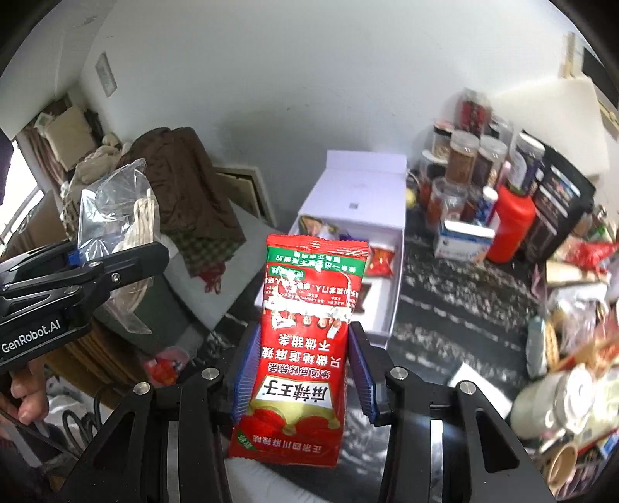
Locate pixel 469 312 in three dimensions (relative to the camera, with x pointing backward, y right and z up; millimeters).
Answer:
(-358, 304, -90)

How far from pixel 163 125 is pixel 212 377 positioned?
1547 millimetres

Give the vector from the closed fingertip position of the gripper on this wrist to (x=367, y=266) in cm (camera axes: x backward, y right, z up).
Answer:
(-30.1, 11.4, 3.3)

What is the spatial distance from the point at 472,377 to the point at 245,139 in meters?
1.05

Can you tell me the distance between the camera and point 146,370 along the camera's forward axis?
78.7 centimetres

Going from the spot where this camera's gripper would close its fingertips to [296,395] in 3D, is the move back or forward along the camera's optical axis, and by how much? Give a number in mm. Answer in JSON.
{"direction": "back", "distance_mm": 29}

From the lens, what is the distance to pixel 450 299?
15.09 inches

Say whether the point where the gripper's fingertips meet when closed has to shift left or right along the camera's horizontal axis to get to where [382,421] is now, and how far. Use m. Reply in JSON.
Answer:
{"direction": "right", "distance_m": 0.024}

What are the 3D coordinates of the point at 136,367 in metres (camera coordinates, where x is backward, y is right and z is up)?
(-0.968, -0.917, -0.564)

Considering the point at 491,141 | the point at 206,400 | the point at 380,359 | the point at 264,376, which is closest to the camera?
the point at 206,400

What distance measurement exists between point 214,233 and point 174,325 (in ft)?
2.03

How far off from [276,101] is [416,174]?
50.8cm

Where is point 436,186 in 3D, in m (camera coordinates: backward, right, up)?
(-0.423, 0.273, 0.162)

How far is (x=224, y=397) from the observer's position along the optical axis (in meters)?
0.07

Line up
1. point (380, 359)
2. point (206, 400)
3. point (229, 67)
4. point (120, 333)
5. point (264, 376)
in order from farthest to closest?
1. point (120, 333)
2. point (229, 67)
3. point (264, 376)
4. point (380, 359)
5. point (206, 400)

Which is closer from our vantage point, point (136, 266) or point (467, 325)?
point (136, 266)

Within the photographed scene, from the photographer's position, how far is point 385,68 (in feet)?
1.39

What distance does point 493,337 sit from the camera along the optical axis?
0.32 m

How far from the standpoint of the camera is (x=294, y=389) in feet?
0.33

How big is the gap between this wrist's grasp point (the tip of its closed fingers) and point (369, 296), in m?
0.31

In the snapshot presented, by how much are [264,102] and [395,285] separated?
28.91 inches

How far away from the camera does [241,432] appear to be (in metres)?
0.09

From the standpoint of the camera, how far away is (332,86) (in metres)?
0.54

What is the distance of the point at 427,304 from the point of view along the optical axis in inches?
15.26

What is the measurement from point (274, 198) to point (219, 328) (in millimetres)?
784

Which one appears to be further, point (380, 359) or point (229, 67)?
point (229, 67)
